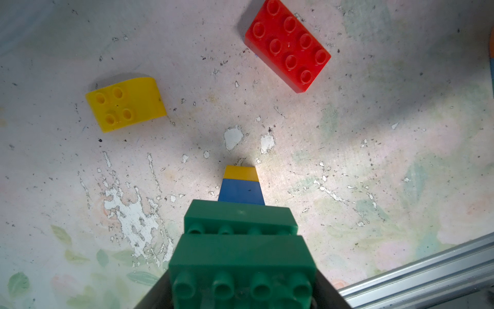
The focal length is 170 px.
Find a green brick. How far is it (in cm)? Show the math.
Location: (211, 217)
Opposite edges: (184, 216), (294, 220)
Size in the image = sqrt((294 - 184)^2 + (220 - 216)^2) = 110 px
Physical size: about 5.2 cm
Depth = focal length * physical size / size in the image = 170 * 5.2 / 110 = 8.0 cm
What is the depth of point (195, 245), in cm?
7.1
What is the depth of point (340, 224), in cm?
21.0
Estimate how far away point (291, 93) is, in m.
0.162
